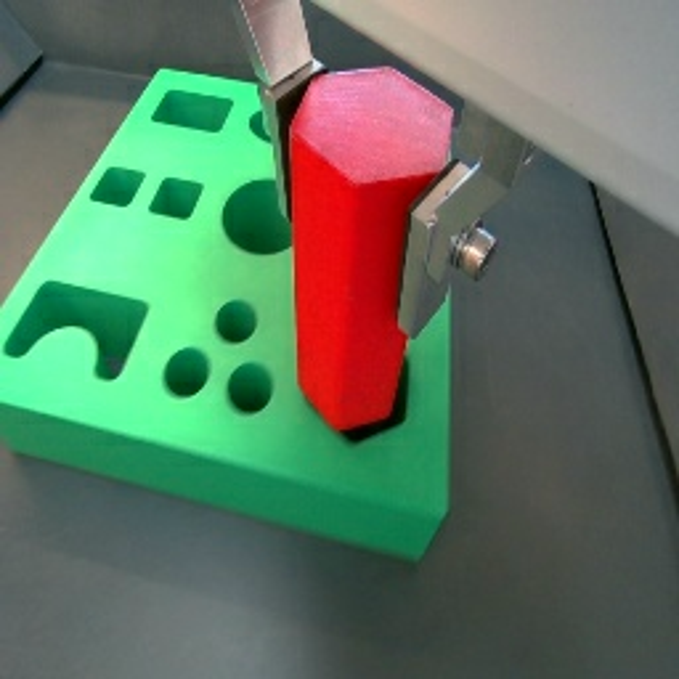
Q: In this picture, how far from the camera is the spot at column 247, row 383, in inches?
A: About 8.1 in from the camera.
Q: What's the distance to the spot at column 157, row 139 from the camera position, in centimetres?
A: 27.9 cm or so.
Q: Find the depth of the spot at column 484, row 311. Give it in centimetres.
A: Estimated at 28.8 cm.
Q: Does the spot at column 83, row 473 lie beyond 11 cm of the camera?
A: yes
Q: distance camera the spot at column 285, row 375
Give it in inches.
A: It's 7.8 in away.
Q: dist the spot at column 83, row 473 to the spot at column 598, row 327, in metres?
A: ~0.332 m
